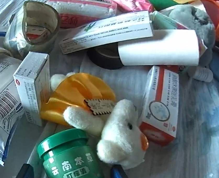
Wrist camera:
Between the spot at pixel <44, 75> and the red-and-white box at pixel <161, 103>, how much farther out is the latter?
6.5 centimeters
Compute the depth difference, the spot at pixel <166, 128> minus the white plush duck at pixel <121, 133>.
4.0 centimeters
Which lies at the greater depth: the spot at pixel <78, 20> or the green jar at pixel <72, 162>?
the spot at pixel <78, 20>
Say the depth of the spot at pixel <173, 54>.
17.4 centimeters
Depth estimate for the spot at pixel <165, 108>, please.
16.7 centimeters
Tell me the distance from the viewpoint to the spot at pixel <43, 174>.
11.0 centimeters
Report the depth value at the spot at pixel <47, 116>.
11.9 centimeters
